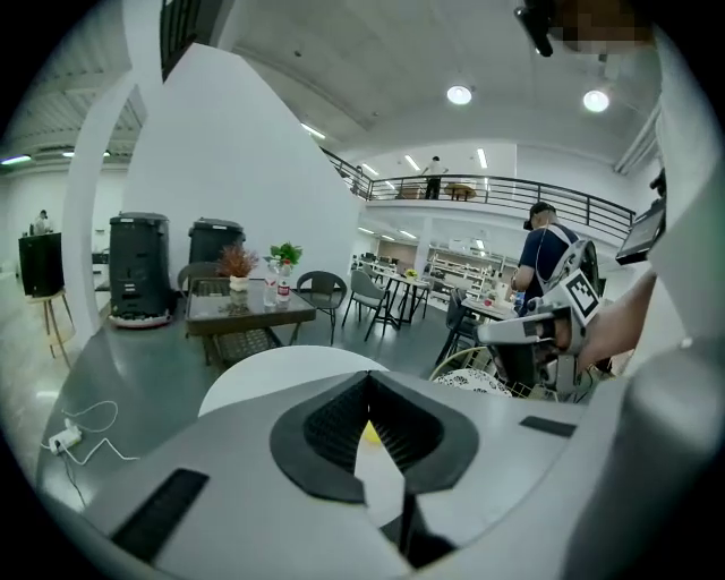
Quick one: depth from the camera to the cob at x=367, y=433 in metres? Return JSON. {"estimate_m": 0.29}
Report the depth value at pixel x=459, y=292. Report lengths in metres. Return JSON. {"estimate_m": 1.91}
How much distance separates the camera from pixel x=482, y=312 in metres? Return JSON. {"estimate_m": 1.43}
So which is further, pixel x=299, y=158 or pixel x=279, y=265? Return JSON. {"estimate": "pixel x=299, y=158"}
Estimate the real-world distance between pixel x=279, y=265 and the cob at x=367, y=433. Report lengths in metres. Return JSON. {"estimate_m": 0.88}
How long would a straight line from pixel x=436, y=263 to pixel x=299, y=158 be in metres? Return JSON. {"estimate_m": 4.09}
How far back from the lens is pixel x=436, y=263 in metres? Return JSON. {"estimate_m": 4.59}
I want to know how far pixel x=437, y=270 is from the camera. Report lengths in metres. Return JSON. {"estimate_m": 4.55}
